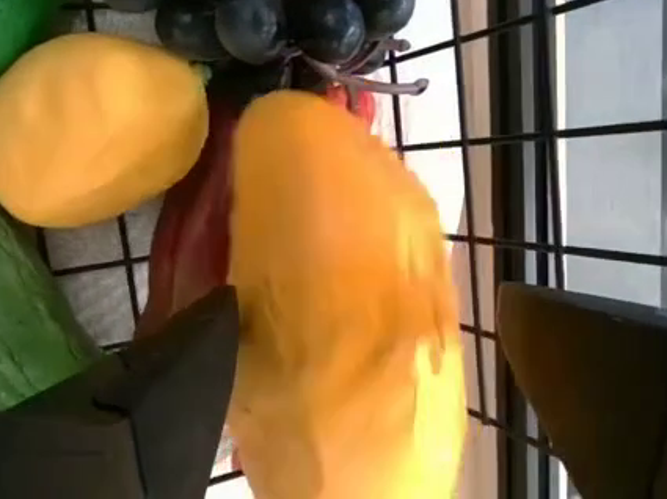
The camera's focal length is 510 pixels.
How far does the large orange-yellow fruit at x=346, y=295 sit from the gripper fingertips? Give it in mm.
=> 9mm.
